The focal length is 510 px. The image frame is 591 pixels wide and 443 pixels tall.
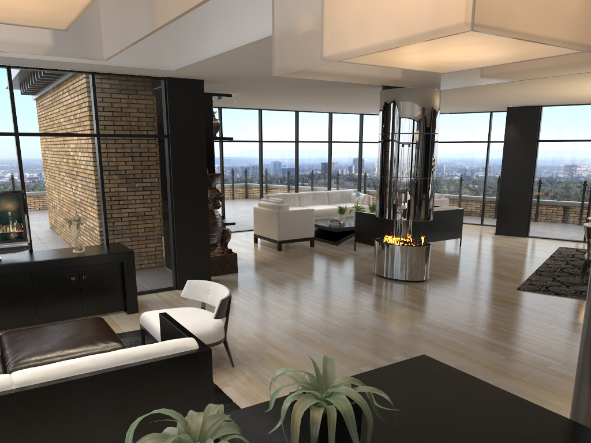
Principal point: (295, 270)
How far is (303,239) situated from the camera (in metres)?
9.81

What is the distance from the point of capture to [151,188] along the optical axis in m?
6.56

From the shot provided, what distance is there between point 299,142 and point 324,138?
0.74 m

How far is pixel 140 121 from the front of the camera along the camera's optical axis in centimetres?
632

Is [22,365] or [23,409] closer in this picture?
[23,409]

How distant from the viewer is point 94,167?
614 centimetres

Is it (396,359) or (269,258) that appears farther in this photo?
(269,258)

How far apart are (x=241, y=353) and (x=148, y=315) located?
925 mm

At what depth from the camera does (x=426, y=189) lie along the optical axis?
7.01 meters

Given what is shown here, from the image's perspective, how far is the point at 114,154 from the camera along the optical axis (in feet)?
20.4

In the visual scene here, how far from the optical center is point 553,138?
1047 centimetres

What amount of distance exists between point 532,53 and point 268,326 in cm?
469

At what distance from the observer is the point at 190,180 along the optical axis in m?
6.71

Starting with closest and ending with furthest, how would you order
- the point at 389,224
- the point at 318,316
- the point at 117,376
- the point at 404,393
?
the point at 404,393 → the point at 117,376 → the point at 318,316 → the point at 389,224

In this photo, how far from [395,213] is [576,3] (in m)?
6.48

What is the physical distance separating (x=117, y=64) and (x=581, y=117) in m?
8.94

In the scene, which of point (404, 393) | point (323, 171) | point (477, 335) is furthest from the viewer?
point (323, 171)

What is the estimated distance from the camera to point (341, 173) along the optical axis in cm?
1308

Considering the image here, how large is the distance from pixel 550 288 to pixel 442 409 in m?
6.15

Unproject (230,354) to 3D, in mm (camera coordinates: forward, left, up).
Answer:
(4470, 570, -739)

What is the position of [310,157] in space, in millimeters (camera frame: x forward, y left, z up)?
(12475, -374, 2757)

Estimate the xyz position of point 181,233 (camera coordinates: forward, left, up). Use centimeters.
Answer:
(679, 152, 49)

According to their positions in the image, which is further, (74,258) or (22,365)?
(74,258)
